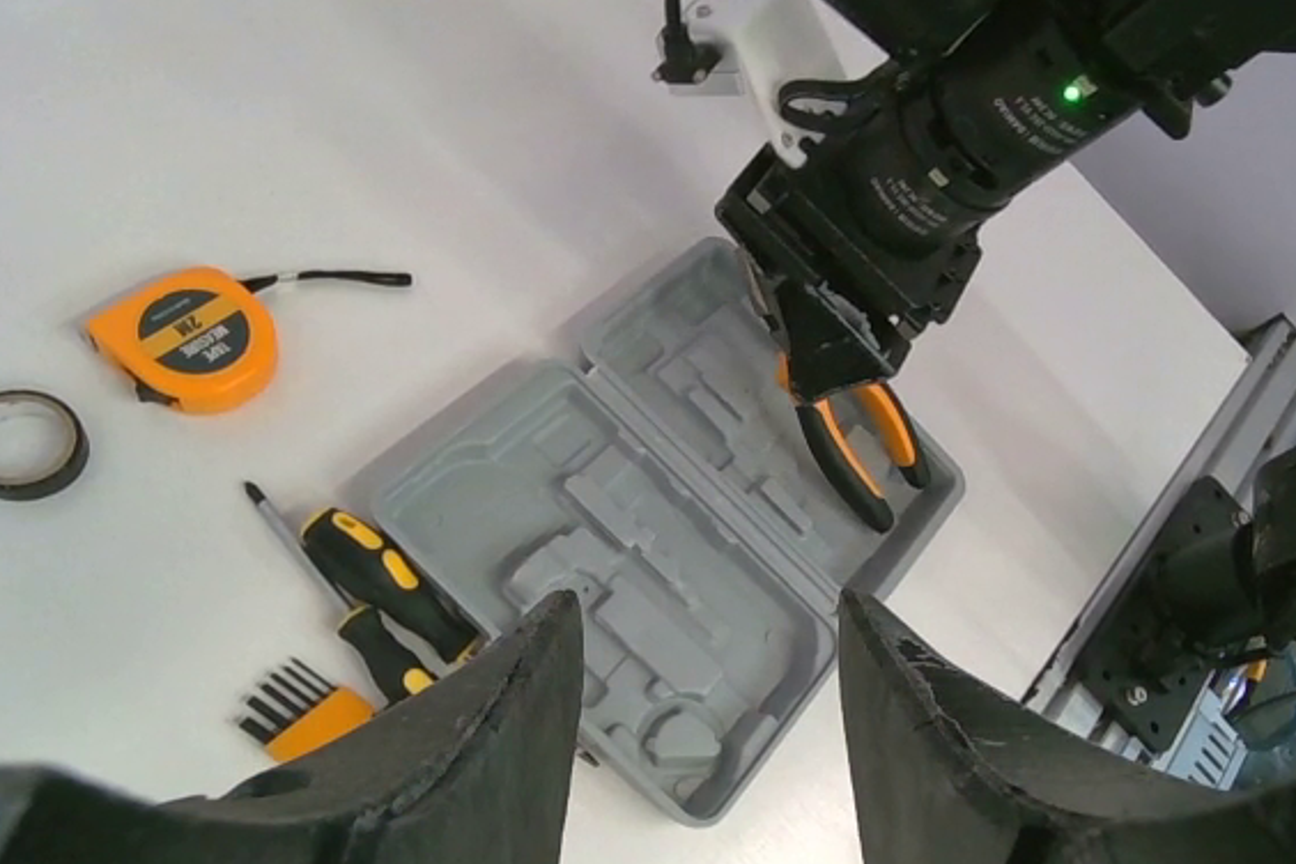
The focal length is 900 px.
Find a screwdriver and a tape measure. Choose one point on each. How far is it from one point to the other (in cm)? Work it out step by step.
Screwdriver: at (355, 554), depth: about 35.8 cm
Tape measure: at (191, 336), depth: about 36.8 cm
Gap in the image plane: about 11.6 cm
Depth gap = 36.8 - 35.8 = 1.0 cm
Straight-line distance = sqrt(gap in the image plane^2 + depth gap^2) = sqrt(11.6^2 + 1.0^2) = 11.6 cm
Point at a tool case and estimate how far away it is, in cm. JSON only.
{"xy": [639, 479], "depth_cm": 43.4}
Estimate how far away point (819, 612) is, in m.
0.429
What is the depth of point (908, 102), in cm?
30.6
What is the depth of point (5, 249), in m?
0.371
